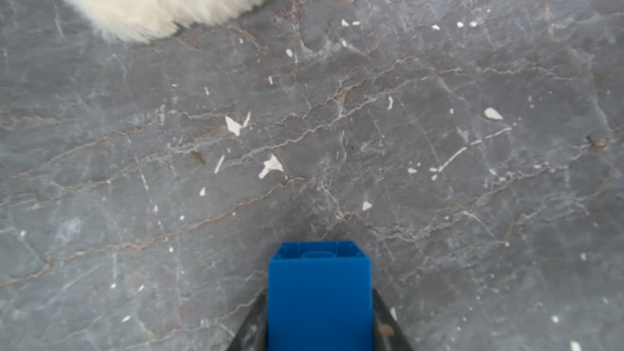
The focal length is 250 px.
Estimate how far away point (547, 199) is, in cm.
11.9
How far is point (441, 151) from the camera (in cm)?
11.8
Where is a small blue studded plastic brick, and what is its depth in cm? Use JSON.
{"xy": [320, 305], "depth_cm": 7.2}
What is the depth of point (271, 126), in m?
0.113
